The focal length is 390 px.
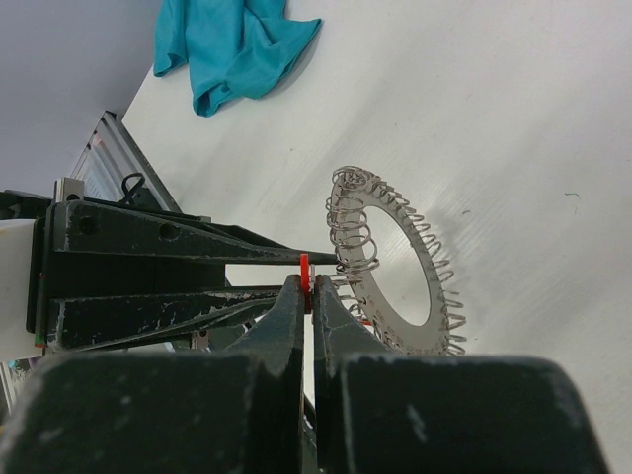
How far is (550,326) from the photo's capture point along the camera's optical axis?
0.968 feet

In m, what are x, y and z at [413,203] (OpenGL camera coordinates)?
(0.092, 0.033, -0.365)

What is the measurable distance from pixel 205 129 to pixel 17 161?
380mm

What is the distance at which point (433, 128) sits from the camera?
0.363 meters

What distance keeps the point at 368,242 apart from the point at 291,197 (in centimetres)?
11.4

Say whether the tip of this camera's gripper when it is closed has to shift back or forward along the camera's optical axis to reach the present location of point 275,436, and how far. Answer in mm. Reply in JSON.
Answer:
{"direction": "back", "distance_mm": 100}

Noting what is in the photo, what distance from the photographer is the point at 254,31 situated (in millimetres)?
478

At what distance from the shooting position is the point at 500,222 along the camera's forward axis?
323 millimetres

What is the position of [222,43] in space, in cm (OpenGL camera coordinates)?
(-12.2, 25.5, -50.1)

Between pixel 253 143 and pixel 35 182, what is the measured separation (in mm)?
487

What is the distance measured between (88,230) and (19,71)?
0.601 m

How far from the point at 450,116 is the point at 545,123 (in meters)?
0.079

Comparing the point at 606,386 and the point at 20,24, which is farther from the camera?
the point at 20,24

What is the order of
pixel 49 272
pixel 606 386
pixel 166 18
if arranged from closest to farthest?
1. pixel 49 272
2. pixel 606 386
3. pixel 166 18

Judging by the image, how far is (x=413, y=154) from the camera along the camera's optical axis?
0.371 meters

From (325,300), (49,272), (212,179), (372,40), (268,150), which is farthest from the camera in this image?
(212,179)

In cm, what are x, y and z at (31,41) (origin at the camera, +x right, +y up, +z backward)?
(-41.6, 28.7, -55.8)

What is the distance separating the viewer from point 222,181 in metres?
0.509

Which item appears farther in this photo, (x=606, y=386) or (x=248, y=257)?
(x=606, y=386)

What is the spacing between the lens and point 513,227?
317mm

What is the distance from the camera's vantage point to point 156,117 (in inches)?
23.97

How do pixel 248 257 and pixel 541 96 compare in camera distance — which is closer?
pixel 248 257

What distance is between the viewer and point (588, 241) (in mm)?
288

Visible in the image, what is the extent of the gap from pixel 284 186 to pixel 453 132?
19.4 cm

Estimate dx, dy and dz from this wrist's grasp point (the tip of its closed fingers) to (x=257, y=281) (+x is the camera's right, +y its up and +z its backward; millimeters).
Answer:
(-68, -35, -310)

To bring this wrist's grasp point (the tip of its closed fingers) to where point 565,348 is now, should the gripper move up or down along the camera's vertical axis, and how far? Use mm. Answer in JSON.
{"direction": "down", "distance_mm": 66}

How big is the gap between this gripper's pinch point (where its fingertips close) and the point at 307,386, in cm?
8.2
